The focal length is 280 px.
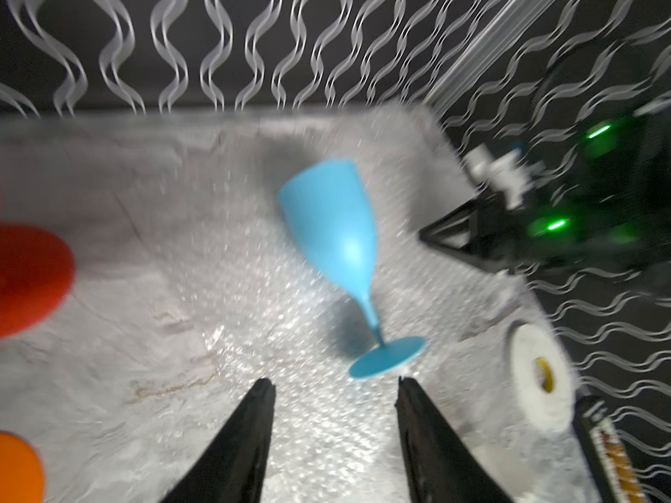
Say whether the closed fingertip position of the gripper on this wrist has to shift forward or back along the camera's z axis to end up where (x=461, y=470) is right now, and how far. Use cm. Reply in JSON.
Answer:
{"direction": "back", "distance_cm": 3.6}

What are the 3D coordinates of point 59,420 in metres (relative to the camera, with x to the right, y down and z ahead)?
(-0.174, 0.100, 0.183)

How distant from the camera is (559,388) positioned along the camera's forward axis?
0.390m

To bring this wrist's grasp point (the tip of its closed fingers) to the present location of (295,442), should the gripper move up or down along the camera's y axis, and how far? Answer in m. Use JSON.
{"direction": "down", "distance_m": 0.100}

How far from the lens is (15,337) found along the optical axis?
18.5cm

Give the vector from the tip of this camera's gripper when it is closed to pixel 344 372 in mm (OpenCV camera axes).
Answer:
(8, 62, 177)

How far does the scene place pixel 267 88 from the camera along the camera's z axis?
0.329m

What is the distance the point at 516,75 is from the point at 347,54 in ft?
0.946

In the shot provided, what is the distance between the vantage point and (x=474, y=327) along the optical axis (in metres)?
0.371

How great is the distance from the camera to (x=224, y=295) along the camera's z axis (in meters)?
0.248

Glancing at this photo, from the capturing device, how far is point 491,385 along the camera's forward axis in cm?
35.1

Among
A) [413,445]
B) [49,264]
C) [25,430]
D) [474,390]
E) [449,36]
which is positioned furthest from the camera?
[449,36]

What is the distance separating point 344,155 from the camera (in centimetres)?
36.8

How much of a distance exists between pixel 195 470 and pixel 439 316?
1.082 ft

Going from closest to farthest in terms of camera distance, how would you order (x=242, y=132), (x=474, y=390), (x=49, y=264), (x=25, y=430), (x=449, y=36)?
(x=25, y=430) → (x=49, y=264) → (x=242, y=132) → (x=474, y=390) → (x=449, y=36)

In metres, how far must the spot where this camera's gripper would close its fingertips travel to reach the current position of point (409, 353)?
0.152

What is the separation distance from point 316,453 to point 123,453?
138mm

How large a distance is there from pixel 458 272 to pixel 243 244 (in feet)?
0.942

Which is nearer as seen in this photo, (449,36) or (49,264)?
(49,264)

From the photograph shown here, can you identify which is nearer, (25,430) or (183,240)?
(25,430)

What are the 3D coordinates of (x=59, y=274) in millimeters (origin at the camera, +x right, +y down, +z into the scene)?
(-197, 15, 204)

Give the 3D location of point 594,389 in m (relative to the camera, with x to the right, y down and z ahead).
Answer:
(0.428, 0.212, 0.468)

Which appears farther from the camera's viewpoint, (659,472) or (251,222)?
(659,472)

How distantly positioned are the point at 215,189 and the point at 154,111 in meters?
0.093

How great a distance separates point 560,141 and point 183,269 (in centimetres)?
52.4

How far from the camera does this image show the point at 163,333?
0.221 meters

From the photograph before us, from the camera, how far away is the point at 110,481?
0.185 m
